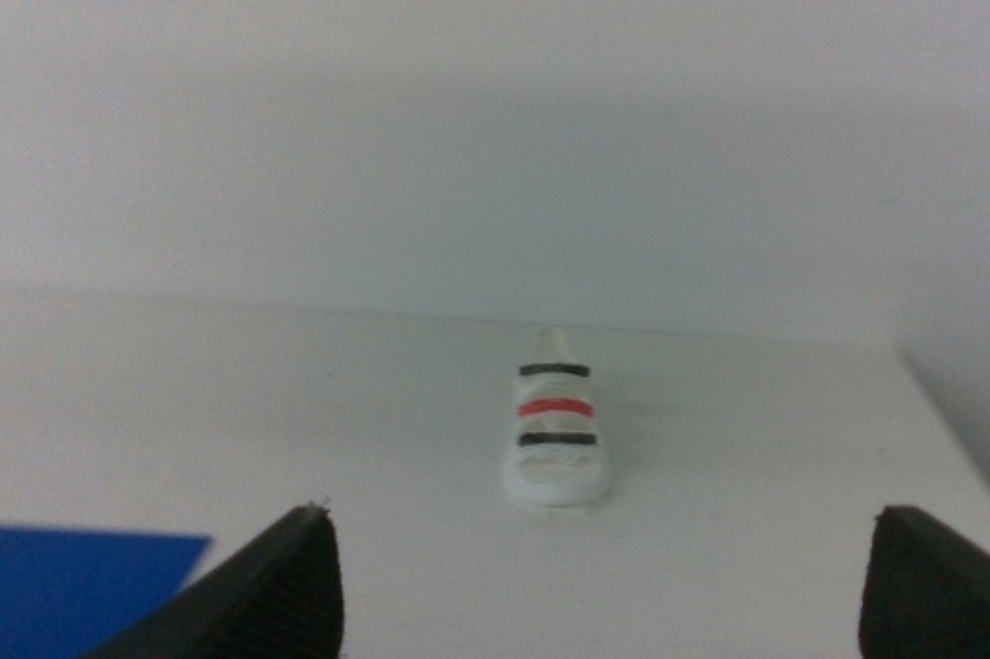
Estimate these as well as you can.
- For the shoe at (558, 437), what's the left/right correction for the gripper, in inches? Tell me briefly.
- It's 0.2 inches left.
- How far from the camera would you say the shoe at (558, 437) is, in inches? Tell me briefly.
- Close to 17.3 inches.
